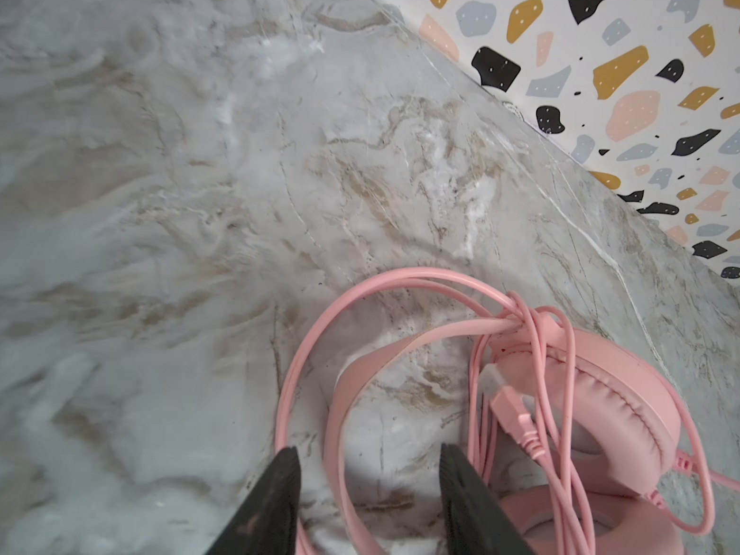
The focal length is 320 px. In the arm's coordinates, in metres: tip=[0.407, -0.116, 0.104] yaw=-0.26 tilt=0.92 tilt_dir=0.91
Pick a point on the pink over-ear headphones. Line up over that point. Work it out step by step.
Pink over-ear headphones: pixel (557, 366)
Spot straight below the gripper: (370, 471)
Error right in the picture ≈ 0.121 m
Error up in the picture ≈ 0.036 m
Picture right, in the arm's axes = (cos(yaw), sin(yaw)) = (cos(-0.26), sin(-0.26)) = (0.966, -0.257)
Picture up, in the arm's axes = (-sin(yaw), cos(yaw)) = (0.257, 0.966)
Move = error right · picture right + error up · picture up = 0.121 · (0.966, -0.257) + 0.036 · (0.257, 0.966) = (0.126, 0.004) m
Goal = tip + move = (0.407, -0.116) + (0.126, 0.004) = (0.533, -0.112) m
Length of the move = √(0.126² + 0.004²) = 0.126 m
Already lined up (within 0.02 m)? 0.126 ≥ 0.02, so no
